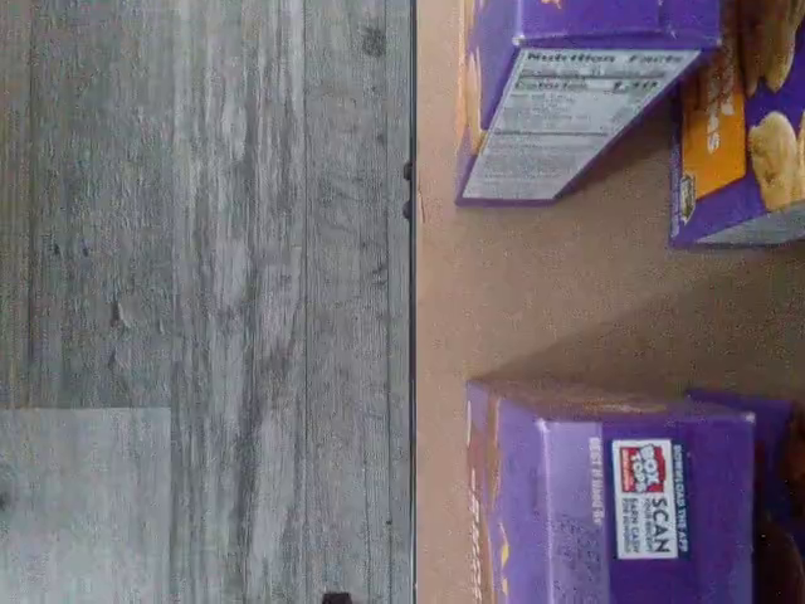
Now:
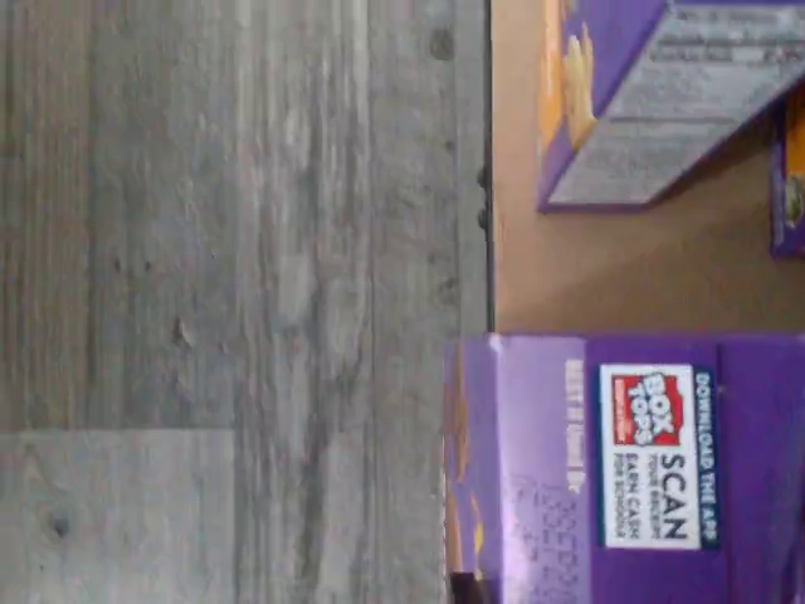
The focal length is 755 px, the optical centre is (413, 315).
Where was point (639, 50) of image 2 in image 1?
[507, 81]
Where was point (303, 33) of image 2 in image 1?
[240, 26]
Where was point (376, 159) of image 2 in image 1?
[310, 150]
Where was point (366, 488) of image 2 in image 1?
[298, 462]
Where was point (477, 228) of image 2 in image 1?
[403, 218]
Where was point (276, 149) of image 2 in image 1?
[212, 138]
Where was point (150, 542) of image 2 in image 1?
[89, 514]
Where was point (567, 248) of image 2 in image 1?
[482, 240]
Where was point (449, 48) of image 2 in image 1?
[381, 45]
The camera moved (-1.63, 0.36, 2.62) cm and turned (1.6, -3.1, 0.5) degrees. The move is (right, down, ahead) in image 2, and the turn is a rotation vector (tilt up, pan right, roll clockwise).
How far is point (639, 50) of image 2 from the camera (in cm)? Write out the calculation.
Match in image 1: (507, 81)
Lens distortion: small
Corrected for the turn = (507, 81) rotated by (-1.6, 3.1, -0.5) degrees = (546, 101)
Parallax in x = 546 - 639 = -93 px
Pixels from centre = 546 - 413 = 133 px
Depth = (focal length × move right - pixels from centre × move ahead) / parallax = (755 × (-1.63) - 133 × 2.62) / (-93) = (-1230.65 - 348.46) / (-93) = -1579.11 / (-93) = 17.0 cm
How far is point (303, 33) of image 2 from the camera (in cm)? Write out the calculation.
Match in image 1: (240, 26)
Lens distortion: small
Corrected for the turn = (240, 26) rotated by (-1.6, 3.1, -0.5) degrees = (282, 54)
Parallax in x = 282 - 303 = -21 px
Pixels from centre = 282 - 413 = -131 px
Depth = (focal length × move right - pixels from centre × move ahead) / parallax = (755 × (-1.63) - (-131) × 2.62) / (-21) = (-1230.65 - (-343.22)) / (-21) = -887.43 / (-21) = 42.3 cm
